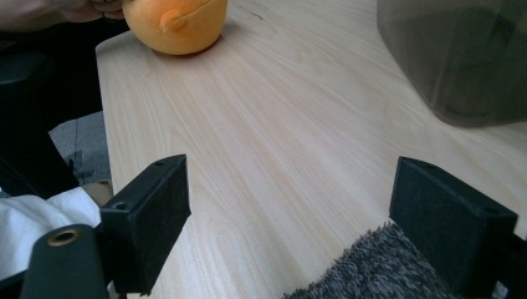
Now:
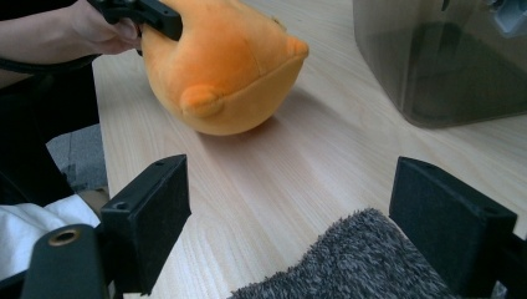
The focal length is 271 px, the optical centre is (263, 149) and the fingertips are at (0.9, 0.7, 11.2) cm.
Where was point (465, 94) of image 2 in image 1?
[512, 89]
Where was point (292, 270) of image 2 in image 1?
[314, 288]
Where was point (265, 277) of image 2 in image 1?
[283, 294]
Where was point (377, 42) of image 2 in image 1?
[405, 29]
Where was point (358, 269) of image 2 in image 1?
[394, 295]
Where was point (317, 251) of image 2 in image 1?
[343, 267]
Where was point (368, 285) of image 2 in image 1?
out of view
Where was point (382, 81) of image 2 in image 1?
[408, 73]
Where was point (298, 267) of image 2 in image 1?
[321, 284]
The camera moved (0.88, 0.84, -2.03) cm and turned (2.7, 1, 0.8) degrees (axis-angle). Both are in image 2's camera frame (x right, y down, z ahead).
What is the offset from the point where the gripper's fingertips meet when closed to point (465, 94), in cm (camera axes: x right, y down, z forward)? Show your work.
Match in image 1: (512, 89)
Lens distortion: small
Without the rotation = (512, 89) rotated by (-2.7, -1, -0.8) degrees = (500, 100)
Parallax in x = 500 - 465 = 35 px
Pixels from centre = 500 - 263 = 237 px
Depth = (focal length × move right - pixels from centre × move ahead) / parallax = (271 × 0.88 - 237 × (-2.03)) / 35 = (238.48 - (-481.11)) / 35 = 719.59 / 35 = 20.6 cm
Right of the camera ≈ 15.6 cm
Down from the camera ≈ -4.2 cm
From the fingertips = (right, down, depth) - fingertips = (15.6, -4.2, 20.6) - (0.9, 0.7, 11.2) = (14.7, -4.9, 9.4) cm
If I closed now, would that point be between the fingertips? no
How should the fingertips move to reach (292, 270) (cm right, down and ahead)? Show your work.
Match in image 1: (314, 288)
Lens distortion: small
Without the rotation = (314, 288) rotated by (-2.7, -1, -0.8) degrees = (312, 303)
Parallax in y = 303 - 270 = 33 px
Pixels from centre = 303 - 149 = 154 px
Depth = (focal length × move down - pixels from centre × move ahead) / parallax = (271 × 0.84 - 154 × (-2.03)) / 33 = (227.64 - (-312.62)) / 33 = 540.26 / 33 = 16.4 cm
Right of the camera = (x - centre x) × depth / focal length = (292 - 263) × 16.4 / 271 = 1.8 cm
Down from the camera = (y - centre y) × depth / focal length = (270 - 149) × 16.4 / 271 = 7.3 cm
From the fingertips = (right, down, depth) - fingertips = (1.8, 7.3, 16.4) - (0.9, 0.7, 11.2) = (0.9, 6.6, 5.2) cm
If I closed now, would that point be between the fingertips? no
